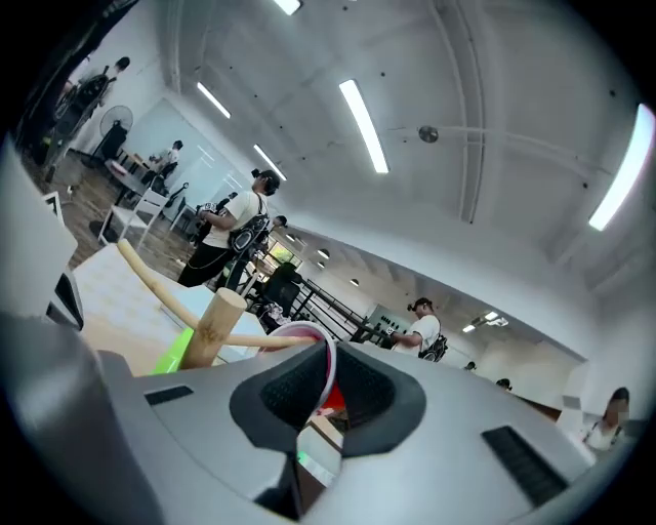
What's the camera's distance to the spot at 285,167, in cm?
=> Estimated at 451.2 cm.
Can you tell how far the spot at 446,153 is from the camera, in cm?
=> It's about 178.1 cm away.
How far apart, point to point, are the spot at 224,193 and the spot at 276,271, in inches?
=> 145.7 in or so.
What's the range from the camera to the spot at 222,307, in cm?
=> 8.0 cm, roughly.
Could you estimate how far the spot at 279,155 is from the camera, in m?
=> Its depth is about 4.099 m.
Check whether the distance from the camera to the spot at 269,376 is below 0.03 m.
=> No.
